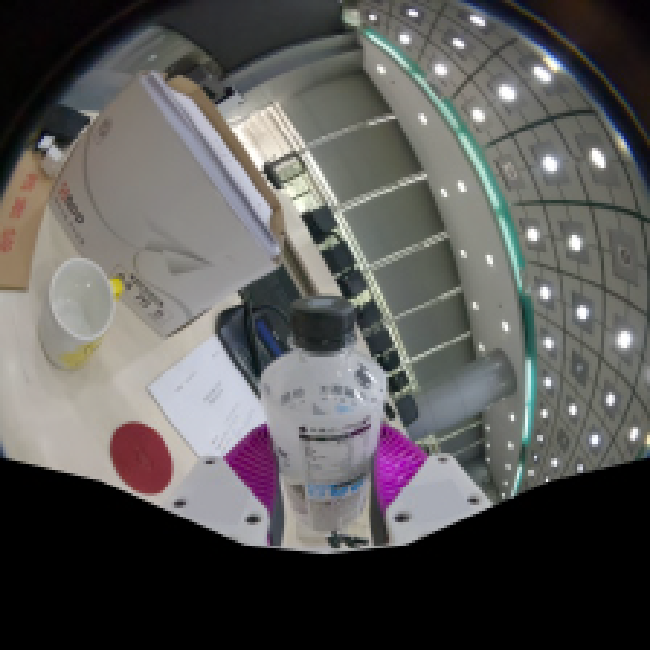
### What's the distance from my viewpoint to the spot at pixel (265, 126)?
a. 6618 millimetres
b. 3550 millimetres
b

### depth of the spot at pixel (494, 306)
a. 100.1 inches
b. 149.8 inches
b

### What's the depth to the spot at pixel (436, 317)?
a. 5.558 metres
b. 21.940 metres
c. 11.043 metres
a

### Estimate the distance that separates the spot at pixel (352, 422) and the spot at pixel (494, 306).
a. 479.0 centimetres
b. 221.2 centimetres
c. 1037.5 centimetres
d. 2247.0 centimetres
a

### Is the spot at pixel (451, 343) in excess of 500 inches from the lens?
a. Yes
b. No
b

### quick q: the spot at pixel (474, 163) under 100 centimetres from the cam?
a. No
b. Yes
a

